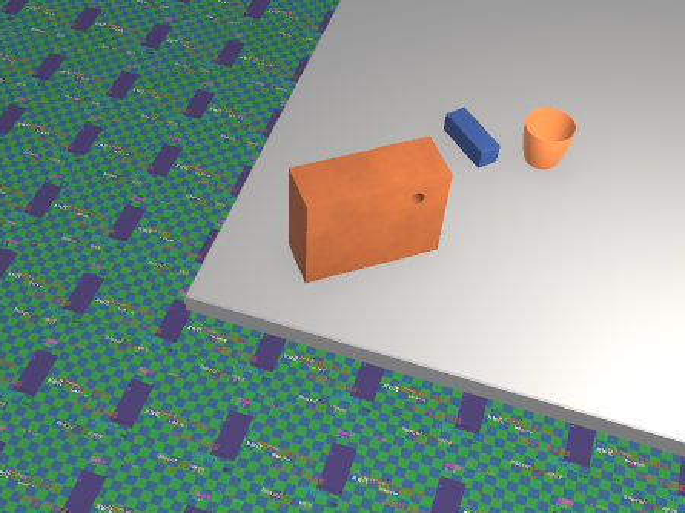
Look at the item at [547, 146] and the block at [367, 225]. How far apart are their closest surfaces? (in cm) 16.3
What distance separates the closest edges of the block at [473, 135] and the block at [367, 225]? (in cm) 11.3
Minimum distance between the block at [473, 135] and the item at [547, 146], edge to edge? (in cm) 3.1
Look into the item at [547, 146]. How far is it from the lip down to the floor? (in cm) 5.4
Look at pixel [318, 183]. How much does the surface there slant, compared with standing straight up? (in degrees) 90
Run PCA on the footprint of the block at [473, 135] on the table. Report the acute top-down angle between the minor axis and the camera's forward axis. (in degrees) 61
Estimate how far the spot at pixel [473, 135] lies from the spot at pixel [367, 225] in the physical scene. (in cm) 25.0
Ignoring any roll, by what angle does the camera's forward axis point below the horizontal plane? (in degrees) 51
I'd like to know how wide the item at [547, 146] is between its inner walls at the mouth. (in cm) 6.1
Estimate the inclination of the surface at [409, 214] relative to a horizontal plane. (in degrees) 90
